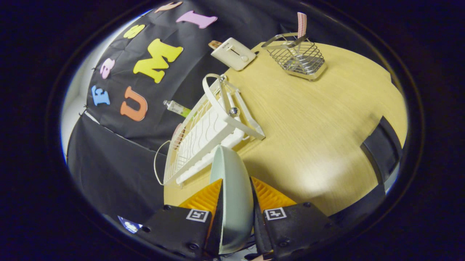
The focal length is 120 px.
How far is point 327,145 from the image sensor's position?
114mm

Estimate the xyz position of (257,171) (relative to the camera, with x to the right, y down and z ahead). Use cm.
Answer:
(3.5, 7.2, 18.0)

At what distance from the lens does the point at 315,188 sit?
99mm

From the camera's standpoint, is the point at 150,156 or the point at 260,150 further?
the point at 150,156

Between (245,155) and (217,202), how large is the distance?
0.467ft

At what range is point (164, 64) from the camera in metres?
0.555

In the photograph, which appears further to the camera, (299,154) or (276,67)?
(276,67)

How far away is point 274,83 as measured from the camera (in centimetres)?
25.5

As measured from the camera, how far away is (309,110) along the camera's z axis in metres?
0.157

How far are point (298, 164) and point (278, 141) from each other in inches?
2.21

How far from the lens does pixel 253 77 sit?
35.1 centimetres

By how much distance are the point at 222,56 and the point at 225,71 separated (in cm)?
35.8

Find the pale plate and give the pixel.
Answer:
[232,196]

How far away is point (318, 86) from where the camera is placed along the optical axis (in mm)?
159

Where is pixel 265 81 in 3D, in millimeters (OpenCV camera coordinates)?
(83, -168, 291)

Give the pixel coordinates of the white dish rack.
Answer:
(203,141)

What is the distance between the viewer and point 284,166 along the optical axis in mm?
150

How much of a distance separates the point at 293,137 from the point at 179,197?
47.2 cm
